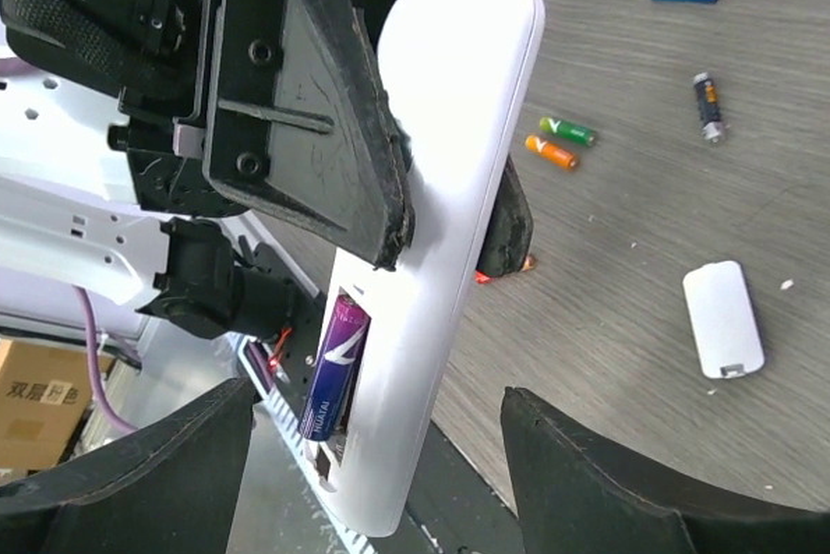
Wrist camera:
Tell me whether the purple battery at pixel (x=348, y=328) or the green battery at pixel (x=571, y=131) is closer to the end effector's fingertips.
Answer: The purple battery — that one's closer.
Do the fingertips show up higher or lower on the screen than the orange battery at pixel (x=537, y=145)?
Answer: In the shot, the fingertips appear lower than the orange battery at pixel (x=537, y=145).
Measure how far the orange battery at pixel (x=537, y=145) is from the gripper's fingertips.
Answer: 0.284 meters in a straight line.
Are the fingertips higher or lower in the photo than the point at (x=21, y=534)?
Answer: The fingertips are higher in the photo.
